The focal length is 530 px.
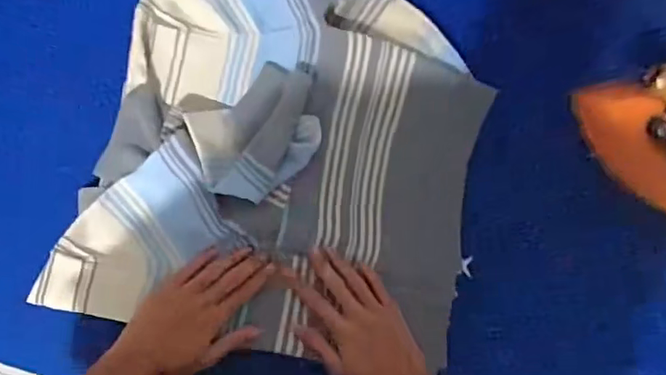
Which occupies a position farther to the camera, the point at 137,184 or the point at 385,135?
the point at 385,135

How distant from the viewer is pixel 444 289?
597 mm

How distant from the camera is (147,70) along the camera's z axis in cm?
55.4

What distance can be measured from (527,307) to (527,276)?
5.4 centimetres

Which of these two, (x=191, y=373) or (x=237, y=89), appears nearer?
(x=191, y=373)

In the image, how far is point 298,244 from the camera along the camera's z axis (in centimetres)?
55.6

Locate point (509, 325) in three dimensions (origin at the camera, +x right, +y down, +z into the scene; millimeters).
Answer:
(307, 246, 959)

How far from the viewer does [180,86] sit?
56.7 cm

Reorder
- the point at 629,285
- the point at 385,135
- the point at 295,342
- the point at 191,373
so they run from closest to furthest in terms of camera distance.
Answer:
the point at 191,373, the point at 295,342, the point at 385,135, the point at 629,285

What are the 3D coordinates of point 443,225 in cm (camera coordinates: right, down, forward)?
(12.1, 4.4, 60.7)

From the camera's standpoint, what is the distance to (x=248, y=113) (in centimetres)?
54.2

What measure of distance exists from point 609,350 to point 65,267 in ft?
2.521

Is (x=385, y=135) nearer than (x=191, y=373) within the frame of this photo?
No

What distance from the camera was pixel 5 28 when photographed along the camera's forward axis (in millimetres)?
548

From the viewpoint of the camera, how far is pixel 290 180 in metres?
0.562

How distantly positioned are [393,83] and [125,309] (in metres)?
0.369

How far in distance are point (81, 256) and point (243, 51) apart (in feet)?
0.906

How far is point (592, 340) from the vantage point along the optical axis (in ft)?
2.767

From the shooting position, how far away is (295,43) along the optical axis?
587 mm

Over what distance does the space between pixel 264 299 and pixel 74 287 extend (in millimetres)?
189

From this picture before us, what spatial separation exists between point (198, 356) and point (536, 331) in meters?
0.641

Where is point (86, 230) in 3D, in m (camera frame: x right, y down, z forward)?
(-0.246, 0.043, 0.501)

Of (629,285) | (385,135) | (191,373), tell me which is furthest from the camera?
(629,285)
